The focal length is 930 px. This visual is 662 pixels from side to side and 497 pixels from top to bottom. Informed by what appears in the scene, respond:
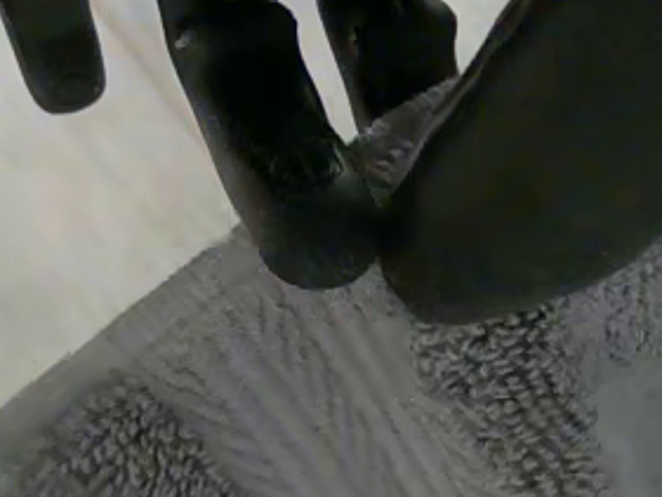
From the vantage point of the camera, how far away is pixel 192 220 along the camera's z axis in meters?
0.68

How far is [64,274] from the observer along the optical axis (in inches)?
25.44

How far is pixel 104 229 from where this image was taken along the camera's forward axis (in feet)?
2.19

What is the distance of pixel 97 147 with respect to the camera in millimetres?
693

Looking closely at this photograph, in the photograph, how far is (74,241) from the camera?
0.66m

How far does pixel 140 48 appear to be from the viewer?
73.6 cm
